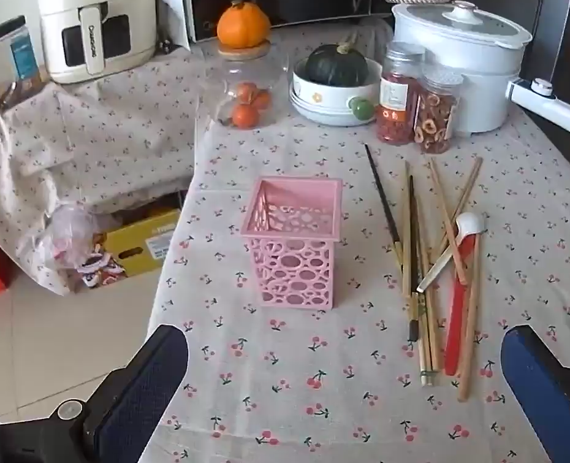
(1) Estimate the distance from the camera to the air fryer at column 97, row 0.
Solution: about 49.7 cm
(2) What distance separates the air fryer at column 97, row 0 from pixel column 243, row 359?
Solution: about 60.4 cm
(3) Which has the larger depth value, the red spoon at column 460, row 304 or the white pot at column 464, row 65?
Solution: the white pot
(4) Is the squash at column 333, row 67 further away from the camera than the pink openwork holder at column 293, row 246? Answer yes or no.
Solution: yes
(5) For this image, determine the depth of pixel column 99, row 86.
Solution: about 59.5 cm
